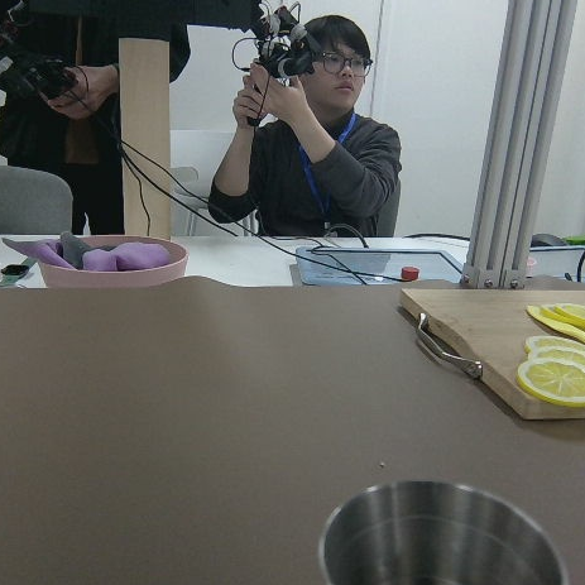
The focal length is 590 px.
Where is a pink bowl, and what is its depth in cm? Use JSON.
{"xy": [58, 277], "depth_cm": 70.8}
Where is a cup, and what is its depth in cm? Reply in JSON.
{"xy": [423, 548], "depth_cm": 23.9}
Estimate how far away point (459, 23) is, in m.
2.485
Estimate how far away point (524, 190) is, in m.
0.644
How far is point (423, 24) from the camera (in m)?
2.454
